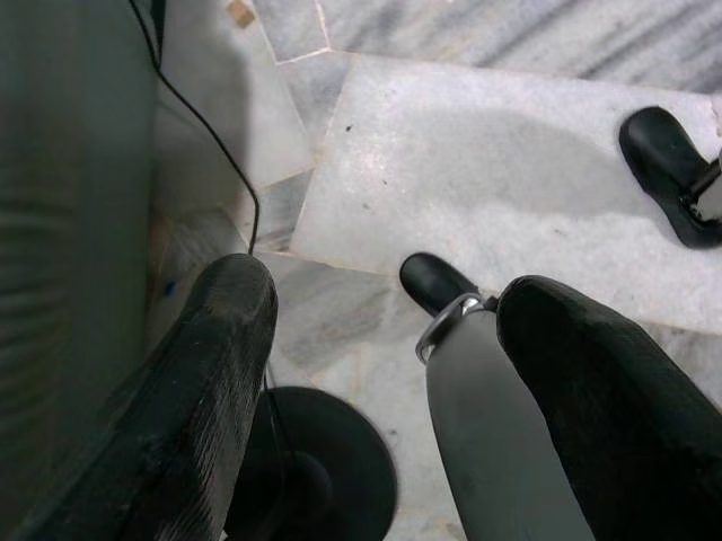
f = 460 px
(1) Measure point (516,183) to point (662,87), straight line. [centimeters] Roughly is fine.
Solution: The distance is about 21 cm.
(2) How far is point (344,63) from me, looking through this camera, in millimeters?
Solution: The camera is 609 mm from point (344,63).
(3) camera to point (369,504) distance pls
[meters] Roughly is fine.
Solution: Around 0.66 m.
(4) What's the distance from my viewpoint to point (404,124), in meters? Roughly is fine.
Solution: 0.61 m, roughly.
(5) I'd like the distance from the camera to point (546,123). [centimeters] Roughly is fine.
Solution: The camera is 59 cm from point (546,123).
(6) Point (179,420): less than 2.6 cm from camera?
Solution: no
